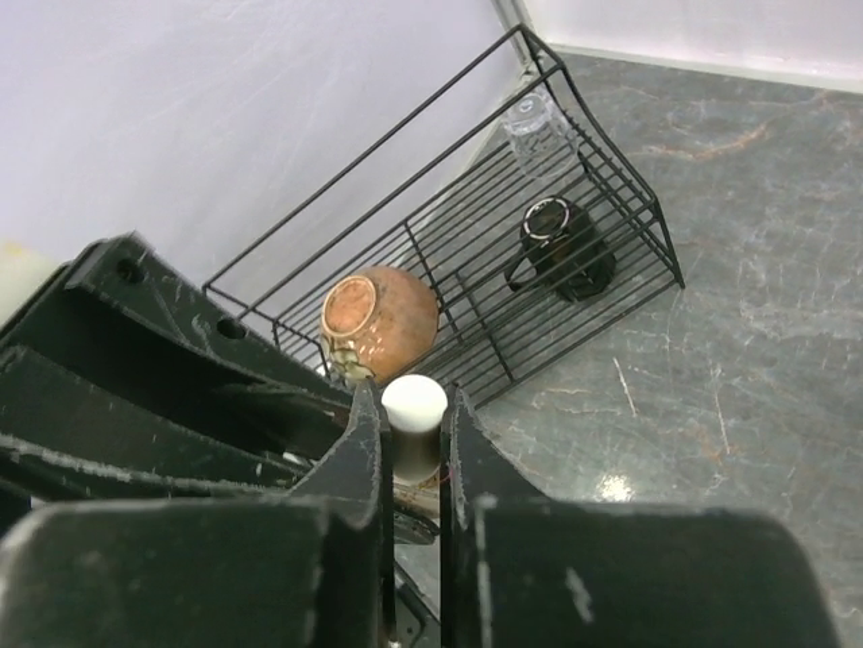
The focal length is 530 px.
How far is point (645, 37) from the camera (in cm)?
69.5
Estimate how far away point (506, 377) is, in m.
0.629
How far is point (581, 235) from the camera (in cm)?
53.4
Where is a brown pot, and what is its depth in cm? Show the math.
Location: (379, 316)
Edges: (321, 324), (437, 324)
Size in the image = 437 - 321 = 116 px
Actual size ~ 11.5 cm
Distance from the camera = focal length * actual size / size in the image = 530 * 11.5 / 116 = 52.5 cm
